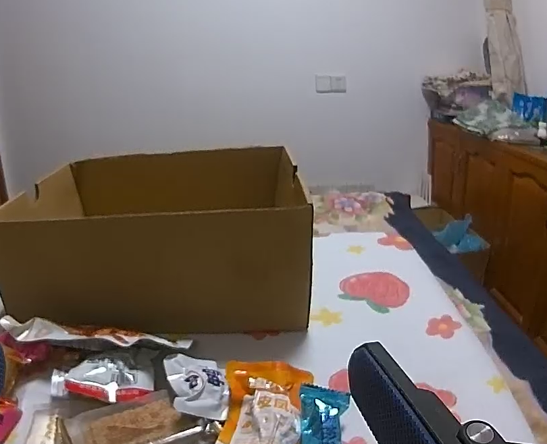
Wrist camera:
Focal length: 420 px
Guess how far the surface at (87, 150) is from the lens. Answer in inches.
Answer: 85.9 in
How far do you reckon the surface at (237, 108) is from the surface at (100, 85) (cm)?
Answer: 76.9 cm
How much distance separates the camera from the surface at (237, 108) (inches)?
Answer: 85.9 in
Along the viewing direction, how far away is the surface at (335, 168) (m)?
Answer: 2.342 m
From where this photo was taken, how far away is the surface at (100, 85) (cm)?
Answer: 206.1 cm
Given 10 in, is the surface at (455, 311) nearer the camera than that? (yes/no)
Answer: no
